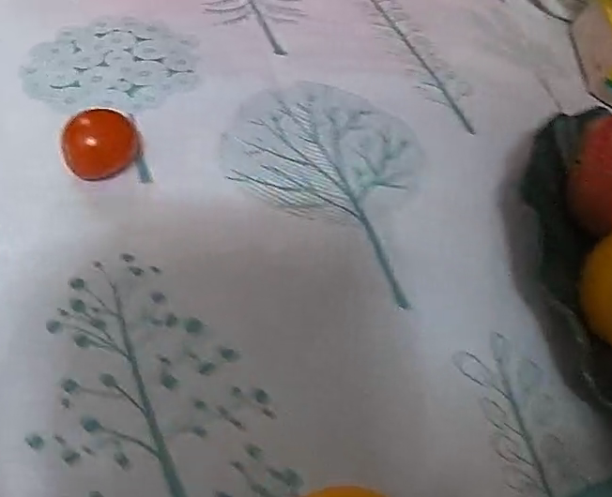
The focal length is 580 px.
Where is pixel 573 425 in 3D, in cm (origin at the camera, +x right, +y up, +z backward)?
(10.9, -6.7, -20.8)

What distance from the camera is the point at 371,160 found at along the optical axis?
10.31 inches

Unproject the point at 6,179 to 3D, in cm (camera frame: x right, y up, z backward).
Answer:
(-11.9, 3.4, -21.1)

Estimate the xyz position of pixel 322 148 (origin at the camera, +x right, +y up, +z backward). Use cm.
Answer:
(0.7, 4.5, -25.8)

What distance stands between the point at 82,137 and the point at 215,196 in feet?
0.189

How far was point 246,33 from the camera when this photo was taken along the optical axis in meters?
0.300

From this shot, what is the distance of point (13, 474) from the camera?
0.149 m

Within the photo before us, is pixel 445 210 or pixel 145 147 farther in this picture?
pixel 445 210

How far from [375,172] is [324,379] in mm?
105

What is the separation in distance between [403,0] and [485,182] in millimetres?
168

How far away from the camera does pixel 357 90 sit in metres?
0.291

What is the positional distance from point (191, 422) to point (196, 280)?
53 millimetres

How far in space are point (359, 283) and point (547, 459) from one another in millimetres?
100

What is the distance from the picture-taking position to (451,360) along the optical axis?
210 millimetres

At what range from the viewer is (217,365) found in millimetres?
187

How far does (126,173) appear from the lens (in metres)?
0.225

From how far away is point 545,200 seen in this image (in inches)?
9.80

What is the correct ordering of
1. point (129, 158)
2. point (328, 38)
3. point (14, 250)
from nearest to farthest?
point (14, 250) → point (129, 158) → point (328, 38)

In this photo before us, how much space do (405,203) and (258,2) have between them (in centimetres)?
16.3

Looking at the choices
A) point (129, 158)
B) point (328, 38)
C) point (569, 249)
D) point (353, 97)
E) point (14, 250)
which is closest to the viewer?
point (14, 250)

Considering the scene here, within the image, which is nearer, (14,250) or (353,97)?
(14,250)

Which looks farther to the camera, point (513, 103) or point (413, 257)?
point (513, 103)

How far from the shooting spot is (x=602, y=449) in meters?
0.205
